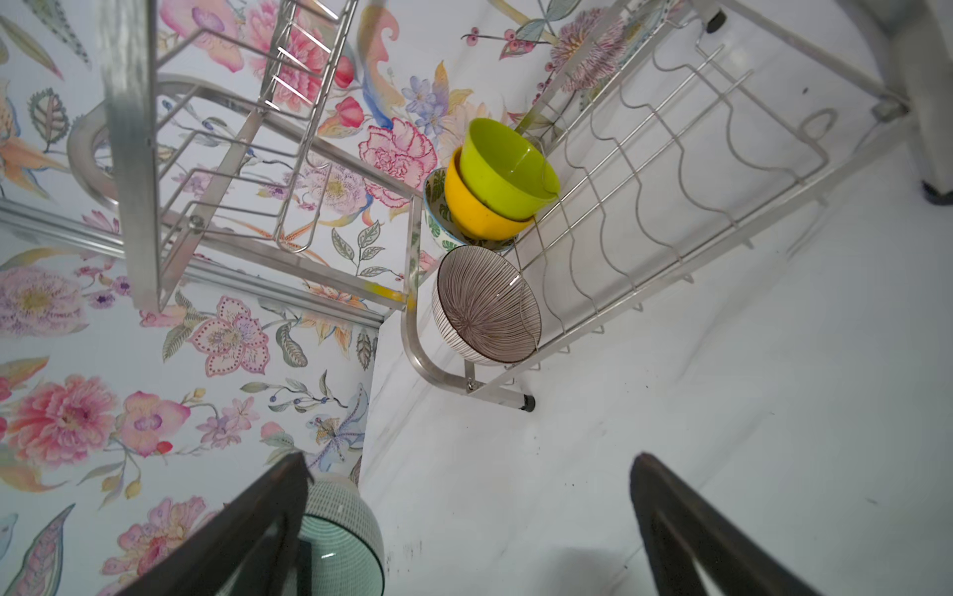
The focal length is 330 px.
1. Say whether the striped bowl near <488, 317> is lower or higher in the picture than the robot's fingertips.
higher
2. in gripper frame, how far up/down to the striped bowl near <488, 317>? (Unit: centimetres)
9.6 centimetres down
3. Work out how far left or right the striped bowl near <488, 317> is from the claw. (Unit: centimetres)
2.8 centimetres right
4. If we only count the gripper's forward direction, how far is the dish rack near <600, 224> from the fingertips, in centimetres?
27.6 centimetres
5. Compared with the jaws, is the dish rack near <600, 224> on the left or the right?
right
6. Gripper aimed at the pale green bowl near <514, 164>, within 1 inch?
no
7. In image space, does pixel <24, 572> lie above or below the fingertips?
below
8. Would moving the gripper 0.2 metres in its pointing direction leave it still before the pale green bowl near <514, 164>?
yes
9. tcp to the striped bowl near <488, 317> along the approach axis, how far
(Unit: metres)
0.229 metres
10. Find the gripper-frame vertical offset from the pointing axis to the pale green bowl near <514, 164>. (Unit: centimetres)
2.9 centimetres up
